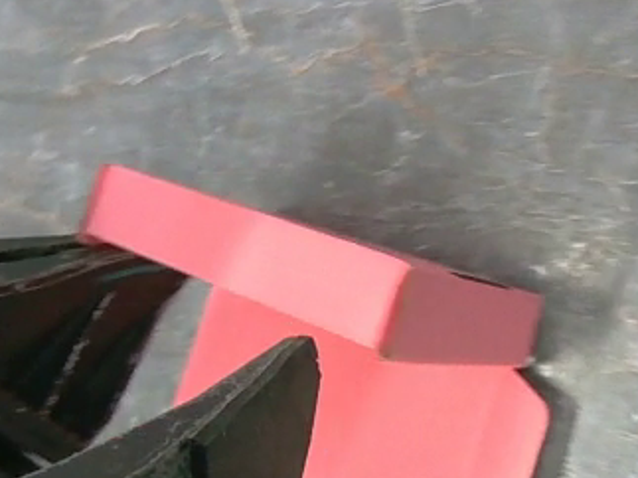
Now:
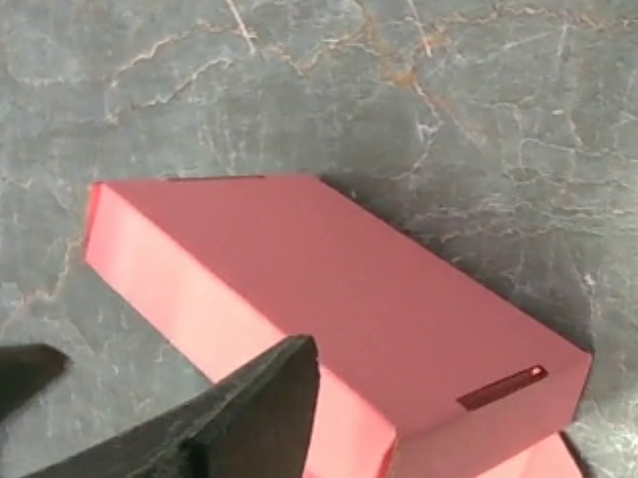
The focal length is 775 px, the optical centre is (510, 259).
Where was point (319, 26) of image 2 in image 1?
[317, 37]
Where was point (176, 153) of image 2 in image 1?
[142, 130]
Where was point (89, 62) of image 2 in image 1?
[54, 35]
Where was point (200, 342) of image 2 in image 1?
[222, 269]
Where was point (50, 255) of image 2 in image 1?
out of view
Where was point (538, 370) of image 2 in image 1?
moved
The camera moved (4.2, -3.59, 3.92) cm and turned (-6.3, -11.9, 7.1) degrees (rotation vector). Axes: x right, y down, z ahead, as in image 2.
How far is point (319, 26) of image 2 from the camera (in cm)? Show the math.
Match in image 1: (317, 37)
Lens distortion: small
Corrected for the turn = (317, 37) rotated by (6.3, 11.9, -7.1) degrees = (447, -33)
Disparity in x = 447 - 319 = 128 px
Pixels from centre = 447 - 510 = -63 px
Depth = (focal length * move right - pixels from centre * move ahead) / disparity = (775 * 4.2 - (-63) * 3.92) / 128 = (3255 - (-246.96)) / 128 = 3501.96 / 128 = 27.4 cm
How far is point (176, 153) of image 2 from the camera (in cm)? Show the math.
Match in image 1: (142, 130)
Lens distortion: small
Corrected for the turn = (142, 130) rotated by (6.3, 11.9, -7.1) degrees = (301, 88)
Disparity in x = 301 - 176 = 125 px
Pixels from centre = 301 - 510 = -209 px
Depth = (focal length * move right - pixels from centre * move ahead) / disparity = (775 * 4.2 - (-209) * 3.92) / 125 = (3255 - (-819.28)) / 125 = 4074.28 / 125 = 32.6 cm
